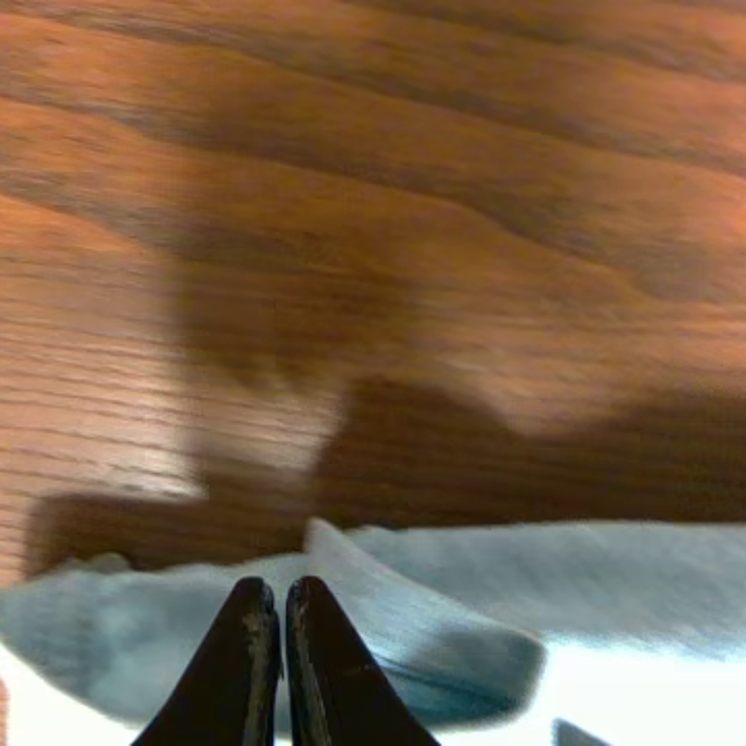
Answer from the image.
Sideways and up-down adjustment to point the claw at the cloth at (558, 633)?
4.4 cm to the right and 1.0 cm down in the end effector's frame.

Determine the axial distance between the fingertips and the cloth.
Roughly 0.5 cm ahead of the tips.

